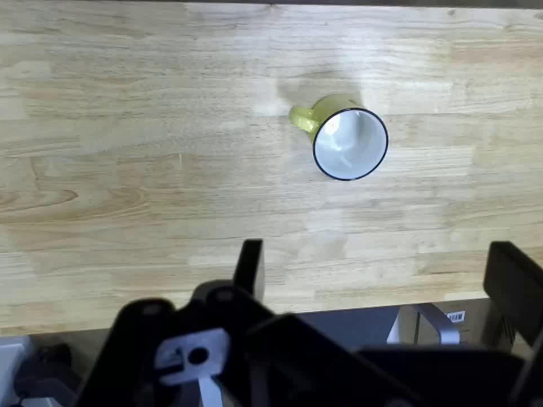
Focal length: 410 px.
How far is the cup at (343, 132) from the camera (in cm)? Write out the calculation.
Physical span ≈ 11.6 cm
Edges: (322, 98), (368, 173)
Span in pixels = sqrt((368 - 322)^2 + (173 - 98)^2) = 88 px
Depth = focal length * physical span / span in pixels = 410 * 11.6 / 88 = 54.0 cm
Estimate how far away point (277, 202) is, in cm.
64.2
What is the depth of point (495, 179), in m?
0.676
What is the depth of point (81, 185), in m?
0.583
